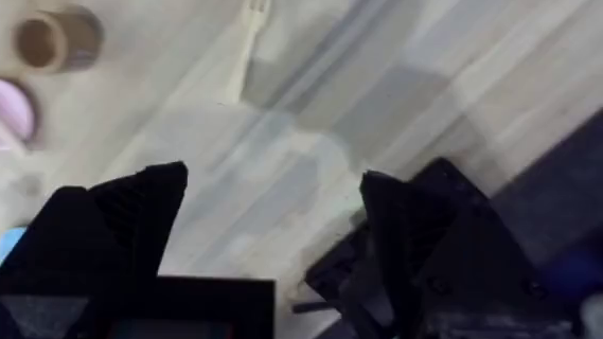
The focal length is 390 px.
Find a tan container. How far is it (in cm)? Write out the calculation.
Location: (57, 36)
Edge pixels: (55, 12), (60, 71)
Span in the image = sqrt((60 - 55)^2 + (71 - 12)^2) = 59 px
True span: about 5.4 cm
Depth = focal length * true span / span in the image = 390 * 5.4 / 59 = 35.7 cm
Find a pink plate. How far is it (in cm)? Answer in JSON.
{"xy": [3, 95], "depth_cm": 42.6}
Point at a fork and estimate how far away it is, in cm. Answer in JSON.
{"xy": [255, 14], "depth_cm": 37.7}
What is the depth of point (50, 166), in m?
0.447
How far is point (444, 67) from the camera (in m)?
0.368
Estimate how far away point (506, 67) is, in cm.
36.1
